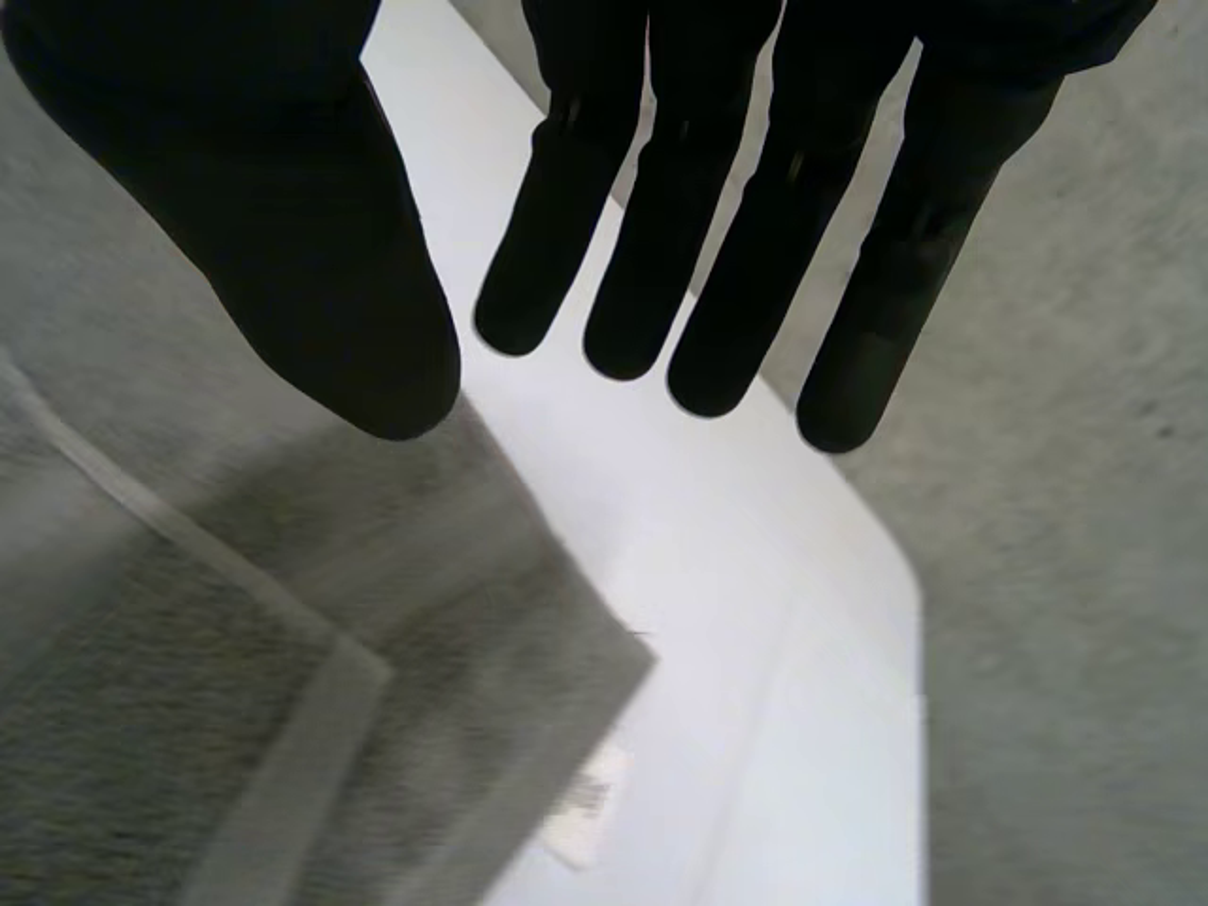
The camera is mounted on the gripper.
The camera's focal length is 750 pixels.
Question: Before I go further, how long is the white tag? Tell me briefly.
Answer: Roughly 4.3 centimetres at its longest.

